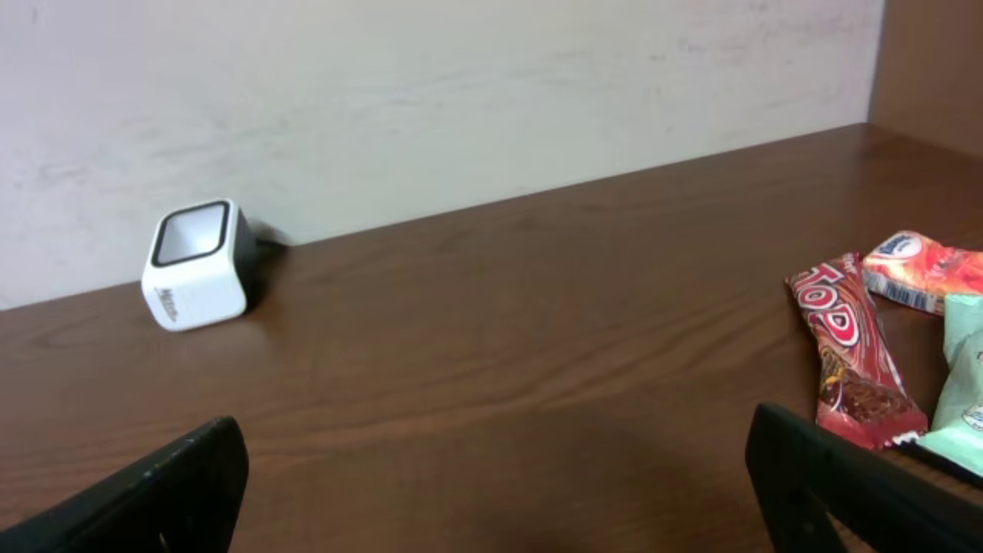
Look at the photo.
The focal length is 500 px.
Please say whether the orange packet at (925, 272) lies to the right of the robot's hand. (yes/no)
Yes
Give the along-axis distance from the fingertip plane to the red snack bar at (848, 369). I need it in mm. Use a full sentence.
The along-axis distance from the fingertips to the red snack bar at (848, 369) works out to 157 millimeters.
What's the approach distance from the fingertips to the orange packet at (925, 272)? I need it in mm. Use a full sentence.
The axial distance from the jaws to the orange packet at (925, 272) is 230 millimeters.
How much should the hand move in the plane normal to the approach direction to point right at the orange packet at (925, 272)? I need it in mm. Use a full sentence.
The in-plane displacement from the gripper axis to the orange packet at (925, 272) amounts to 291 millimeters right and 64 millimeters down.
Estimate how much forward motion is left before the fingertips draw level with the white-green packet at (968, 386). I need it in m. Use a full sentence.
The gripper's remaining advance to be level with the white-green packet at (968, 386) is 0.124 meters.
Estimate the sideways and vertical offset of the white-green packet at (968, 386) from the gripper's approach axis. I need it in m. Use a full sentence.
The in-plane displacement from the gripper axis to the white-green packet at (968, 386) amounts to 0.231 meters right and 0.077 meters down.
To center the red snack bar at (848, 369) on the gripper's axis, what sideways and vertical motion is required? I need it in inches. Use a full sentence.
The alignment correction needed for the red snack bar at (848, 369) in the tool frame is 7.9 inches right and 3.6 inches down.
